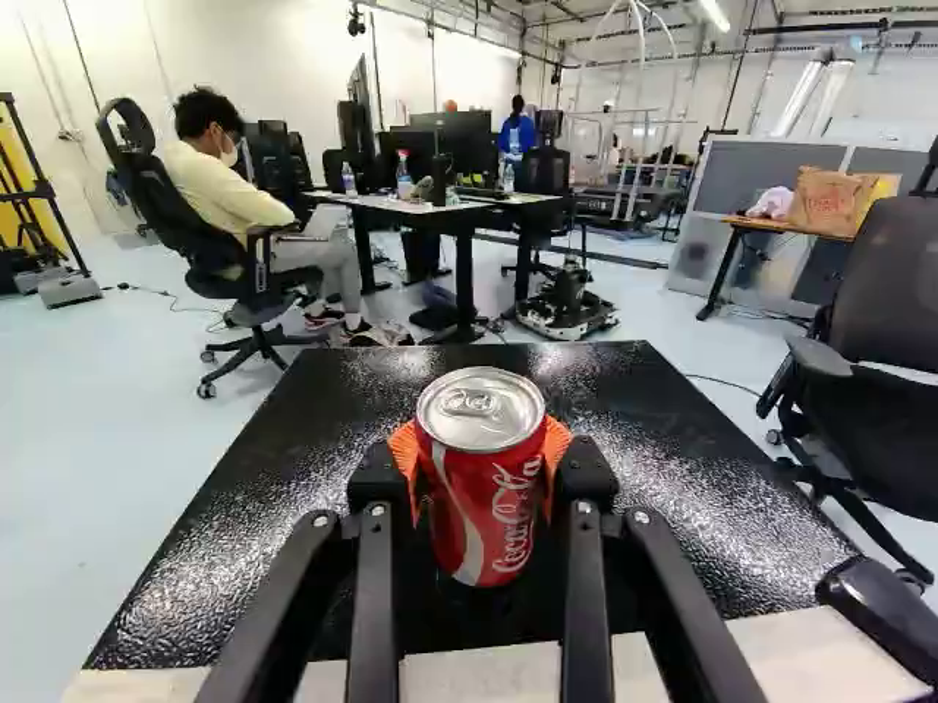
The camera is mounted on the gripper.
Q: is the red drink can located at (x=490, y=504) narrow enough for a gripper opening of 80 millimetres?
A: Yes.
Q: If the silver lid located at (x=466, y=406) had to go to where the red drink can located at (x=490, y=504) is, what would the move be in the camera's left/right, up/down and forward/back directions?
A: Right: 10 millimetres; down: 41 millimetres; back: 3 millimetres.
